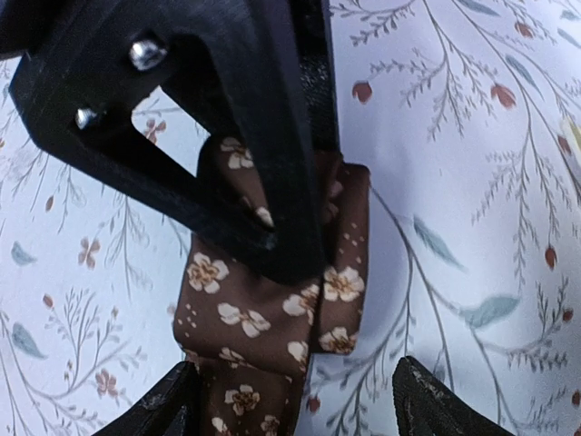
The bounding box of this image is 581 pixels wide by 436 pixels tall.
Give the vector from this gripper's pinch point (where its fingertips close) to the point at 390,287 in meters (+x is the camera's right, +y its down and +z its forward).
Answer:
(0.034, -0.027, 0.011)

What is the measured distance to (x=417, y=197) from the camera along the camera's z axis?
0.368 feet

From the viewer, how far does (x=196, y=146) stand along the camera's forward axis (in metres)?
0.126

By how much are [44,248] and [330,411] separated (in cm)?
15.0

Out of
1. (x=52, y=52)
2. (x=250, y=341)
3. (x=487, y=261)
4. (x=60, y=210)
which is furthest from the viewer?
(x=60, y=210)

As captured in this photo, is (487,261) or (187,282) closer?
(187,282)

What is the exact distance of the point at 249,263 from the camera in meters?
0.076

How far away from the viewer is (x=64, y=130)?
0.052 metres

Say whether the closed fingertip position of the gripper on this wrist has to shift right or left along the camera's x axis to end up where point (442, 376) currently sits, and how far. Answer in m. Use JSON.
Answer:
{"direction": "right", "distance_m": 0.054}

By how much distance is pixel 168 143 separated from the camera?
127 millimetres

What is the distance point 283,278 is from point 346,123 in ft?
0.243

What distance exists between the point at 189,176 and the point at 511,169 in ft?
0.421

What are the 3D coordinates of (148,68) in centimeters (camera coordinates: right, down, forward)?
(-2.6, -2.7, 4.8)

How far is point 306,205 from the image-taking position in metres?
0.063

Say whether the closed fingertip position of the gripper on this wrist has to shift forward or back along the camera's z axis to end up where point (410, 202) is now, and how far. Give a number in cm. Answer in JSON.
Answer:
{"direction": "forward", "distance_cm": 1.8}

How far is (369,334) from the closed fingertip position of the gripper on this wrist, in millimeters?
29

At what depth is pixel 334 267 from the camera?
81mm

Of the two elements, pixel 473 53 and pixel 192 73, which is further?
pixel 473 53

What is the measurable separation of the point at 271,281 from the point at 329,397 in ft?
0.171

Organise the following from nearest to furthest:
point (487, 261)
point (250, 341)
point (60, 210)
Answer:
point (250, 341) < point (487, 261) < point (60, 210)

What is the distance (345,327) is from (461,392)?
61 millimetres

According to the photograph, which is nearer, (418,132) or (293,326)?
(293,326)

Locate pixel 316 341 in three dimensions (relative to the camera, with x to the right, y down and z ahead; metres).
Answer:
(0.007, 0.036, 0.083)

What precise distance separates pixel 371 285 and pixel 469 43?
0.140m

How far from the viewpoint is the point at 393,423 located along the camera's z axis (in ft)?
0.297

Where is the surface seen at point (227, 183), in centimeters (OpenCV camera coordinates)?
(-1.6, -0.8, 7.8)

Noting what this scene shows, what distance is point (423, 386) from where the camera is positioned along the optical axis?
7.1 centimetres
